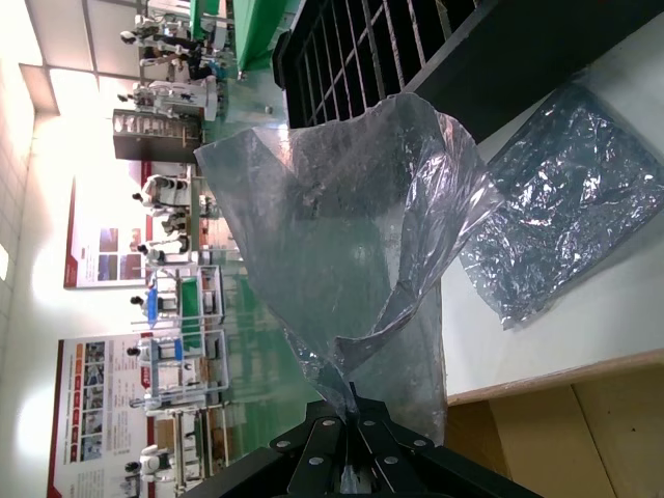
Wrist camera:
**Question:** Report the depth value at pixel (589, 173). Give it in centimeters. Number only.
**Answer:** 37

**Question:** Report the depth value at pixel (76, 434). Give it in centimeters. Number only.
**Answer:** 559

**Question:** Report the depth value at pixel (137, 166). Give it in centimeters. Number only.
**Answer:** 707

